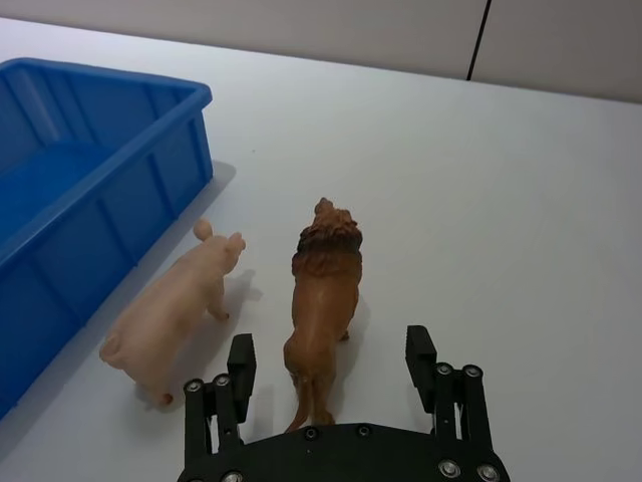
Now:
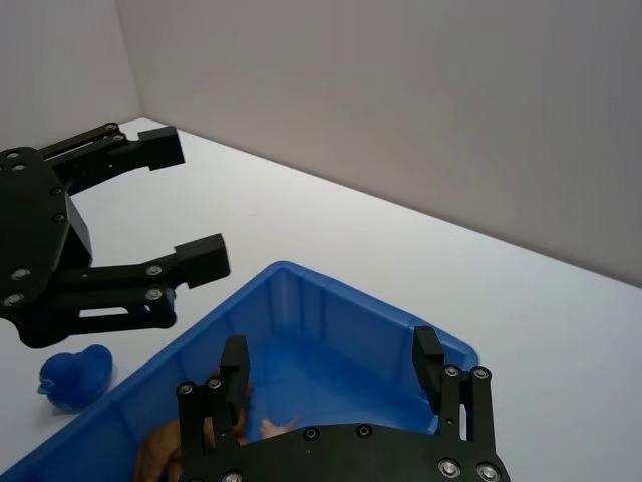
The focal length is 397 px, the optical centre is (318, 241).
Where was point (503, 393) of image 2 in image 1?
[273, 152]
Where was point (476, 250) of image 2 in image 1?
[269, 66]
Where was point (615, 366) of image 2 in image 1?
[374, 120]
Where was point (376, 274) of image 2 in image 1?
hidden
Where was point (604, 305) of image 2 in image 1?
[375, 86]
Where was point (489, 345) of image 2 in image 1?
[266, 125]
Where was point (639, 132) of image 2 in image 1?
out of view
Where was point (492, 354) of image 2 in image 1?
[268, 130]
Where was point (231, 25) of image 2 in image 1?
out of view
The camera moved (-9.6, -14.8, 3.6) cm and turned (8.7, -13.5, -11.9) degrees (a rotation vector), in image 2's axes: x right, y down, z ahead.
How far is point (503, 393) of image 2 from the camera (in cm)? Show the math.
Match in image 1: (273, 152)
Lens distortion: small
Corrected for the turn = (273, 152) rotated by (-8.7, 13.5, 11.9) degrees = (379, 216)
Shift in y = 216 - 393 = -177 px
Pixels from centre = 216 - 241 = -25 px
Depth = (focal length · move down - pixels from centre · move ahead) / shift = (397 · (-14.8) - (-25) · 3.6) / (-177) = (-5875.6 - (-90)) / (-177) = -5785.6 / (-177) = 32.7 cm
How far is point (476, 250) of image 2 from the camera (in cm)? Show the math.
Match in image 1: (269, 66)
Lens distortion: small
Corrected for the turn = (269, 66) rotated by (-8.7, 13.5, 11.9) degrees = (392, 136)
Shift in y = 136 - 250 = -114 px
Pixels from centre = 136 - 241 = -105 px
Depth = (focal length · move down - pixels from centre · move ahead) / shift = (397 · (-14.8) - (-105) · 3.6) / (-114) = (-5875.6 - (-378)) / (-114) = -5497.6 / (-114) = 48.2 cm
